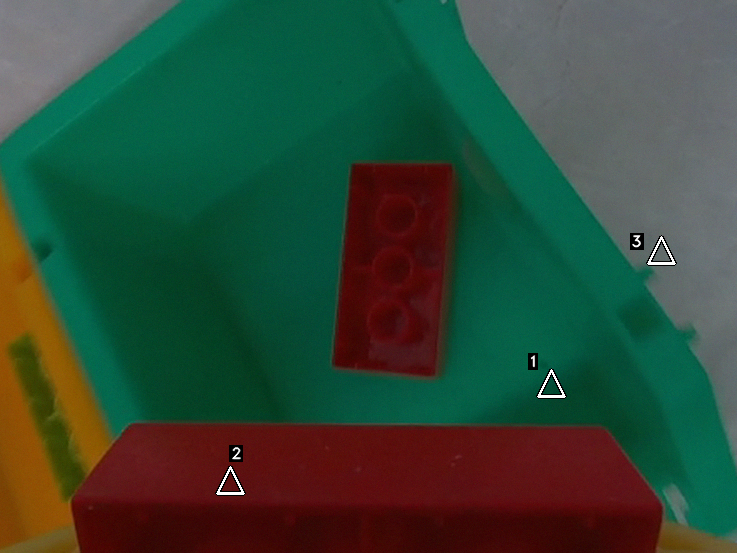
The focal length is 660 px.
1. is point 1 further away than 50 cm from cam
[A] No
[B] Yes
A
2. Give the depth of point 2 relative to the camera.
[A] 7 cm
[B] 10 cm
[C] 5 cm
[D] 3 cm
A
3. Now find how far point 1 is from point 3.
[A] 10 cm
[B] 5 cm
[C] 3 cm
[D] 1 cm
B
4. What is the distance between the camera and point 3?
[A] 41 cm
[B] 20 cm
B
